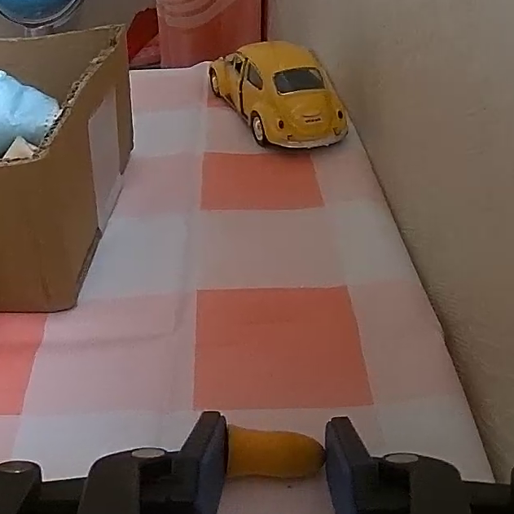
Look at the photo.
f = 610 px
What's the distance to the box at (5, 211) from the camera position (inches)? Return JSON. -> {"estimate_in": 7}
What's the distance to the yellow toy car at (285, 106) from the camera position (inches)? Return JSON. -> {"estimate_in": 12}
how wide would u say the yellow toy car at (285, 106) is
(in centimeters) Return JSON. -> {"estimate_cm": 5}
